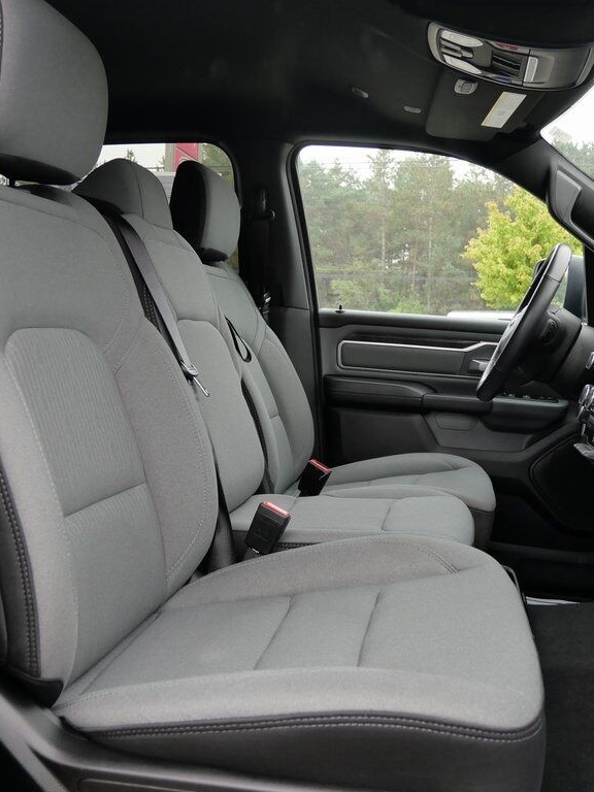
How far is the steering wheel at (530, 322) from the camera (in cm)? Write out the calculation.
Edges: (569, 247), (486, 401)
Actual size ≈ 38.9 cm
Size in pixels = √((569 − 486)² + (401 − 247)²) = 175 px
Focal length ≈ 730 px
Distance from the camera = focal length × actual size ÷ size in pixels = 730 × 38.9 ÷ 175 = 162.3 cm
